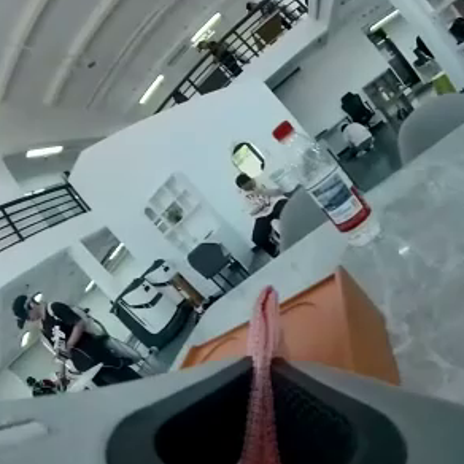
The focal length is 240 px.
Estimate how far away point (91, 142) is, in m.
4.593
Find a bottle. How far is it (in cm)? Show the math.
Location: (320, 174)
Edge pixels: (310, 194), (341, 168)
Size in pixels = √((341 − 310)² + (194 − 168)²) = 40 px
True size ≈ 5.9 cm
Distance = focal length × true size / size in pixels = 240 × 5.9 / 40 = 35.4 cm
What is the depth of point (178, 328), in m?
3.483
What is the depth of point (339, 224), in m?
0.367
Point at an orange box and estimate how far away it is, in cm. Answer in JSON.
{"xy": [329, 323], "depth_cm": 18.2}
